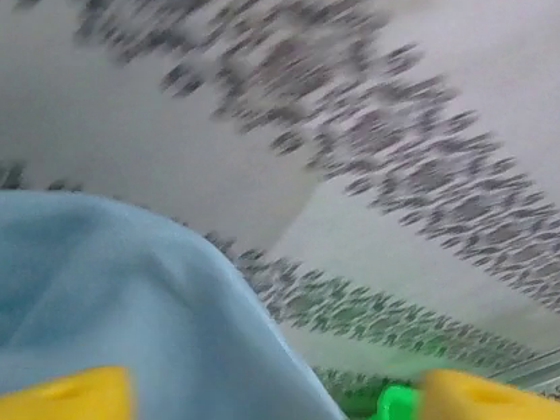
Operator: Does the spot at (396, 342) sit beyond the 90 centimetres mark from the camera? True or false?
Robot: False.
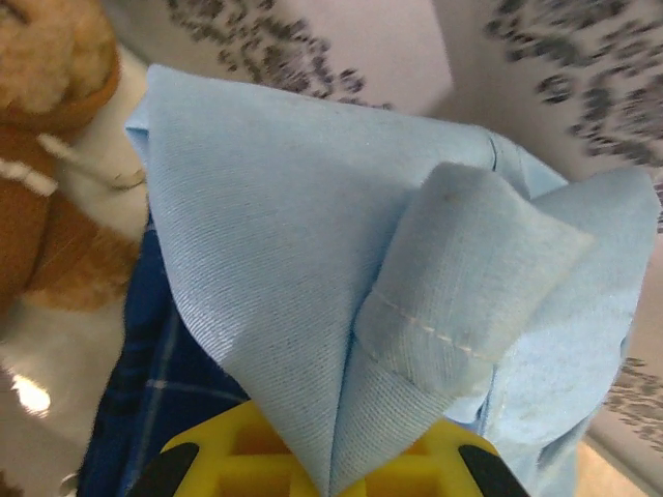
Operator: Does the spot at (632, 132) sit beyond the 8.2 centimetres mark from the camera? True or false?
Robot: True.
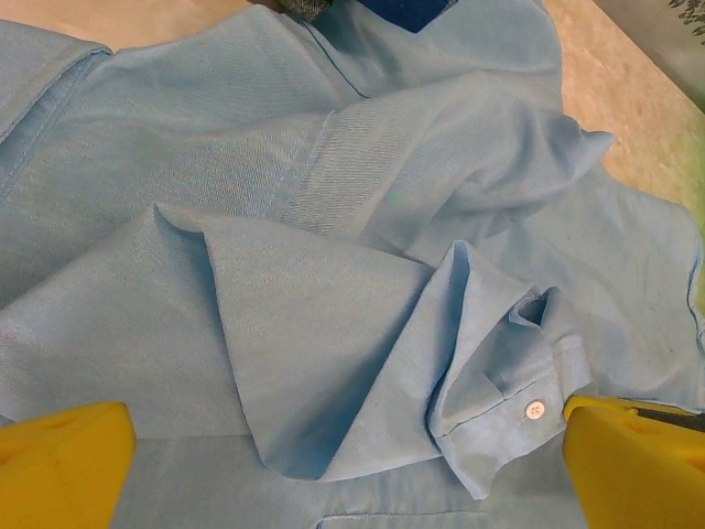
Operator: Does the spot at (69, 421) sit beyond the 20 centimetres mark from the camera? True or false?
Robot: False.
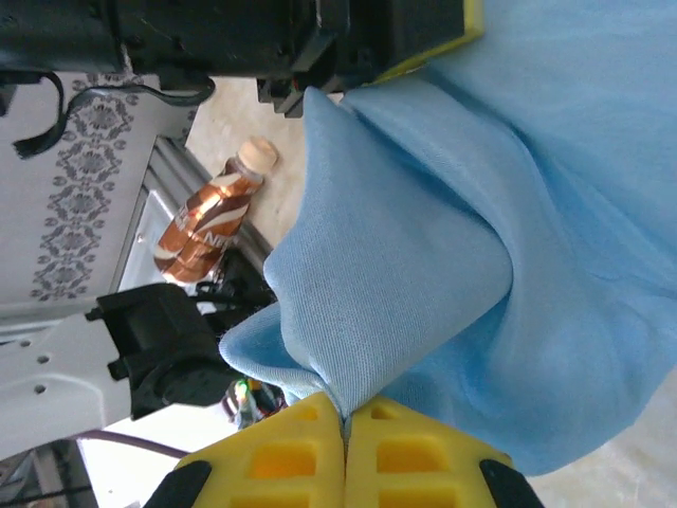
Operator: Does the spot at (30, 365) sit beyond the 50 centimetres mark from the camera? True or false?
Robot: False.
